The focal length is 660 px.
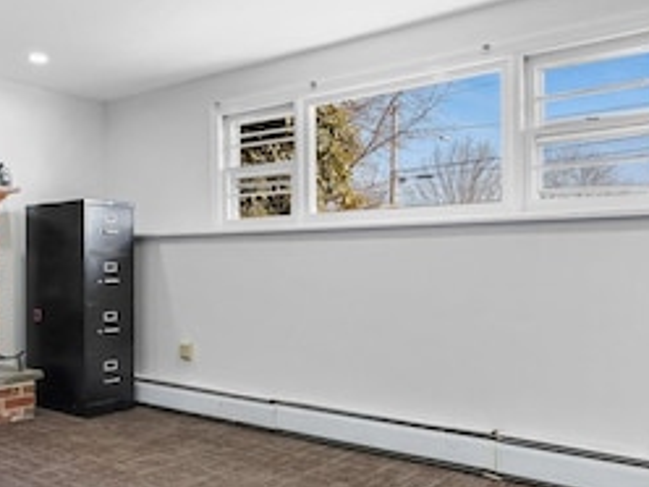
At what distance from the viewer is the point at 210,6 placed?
355cm

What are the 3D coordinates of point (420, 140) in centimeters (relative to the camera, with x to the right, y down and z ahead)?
(52, -59, 399)

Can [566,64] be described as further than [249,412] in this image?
No

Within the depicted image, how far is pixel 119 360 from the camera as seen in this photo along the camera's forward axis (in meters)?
4.70

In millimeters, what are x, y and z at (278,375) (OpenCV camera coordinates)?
(-332, 885, 4337)

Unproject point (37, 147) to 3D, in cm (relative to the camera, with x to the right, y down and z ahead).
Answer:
(-227, -74, 497)

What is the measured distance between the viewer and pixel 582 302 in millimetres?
3331

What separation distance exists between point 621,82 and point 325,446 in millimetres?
2457

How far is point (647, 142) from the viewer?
129 inches

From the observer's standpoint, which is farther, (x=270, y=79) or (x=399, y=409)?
(x=270, y=79)

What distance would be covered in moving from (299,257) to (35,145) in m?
2.36

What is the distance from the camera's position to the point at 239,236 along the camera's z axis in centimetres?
456

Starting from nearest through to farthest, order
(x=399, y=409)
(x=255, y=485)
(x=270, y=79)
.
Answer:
(x=255, y=485)
(x=399, y=409)
(x=270, y=79)

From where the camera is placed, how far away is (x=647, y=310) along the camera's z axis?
3.18 metres

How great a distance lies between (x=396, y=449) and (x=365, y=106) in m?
2.07

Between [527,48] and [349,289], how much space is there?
1.61 metres

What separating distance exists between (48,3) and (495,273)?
2.75 metres

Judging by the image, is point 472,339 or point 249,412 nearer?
point 472,339

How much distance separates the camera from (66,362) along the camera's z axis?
14.8 ft

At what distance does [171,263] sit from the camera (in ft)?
16.1

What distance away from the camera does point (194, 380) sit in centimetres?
474

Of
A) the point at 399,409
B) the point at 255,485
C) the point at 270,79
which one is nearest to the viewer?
the point at 255,485

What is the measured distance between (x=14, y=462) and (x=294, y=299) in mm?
1926
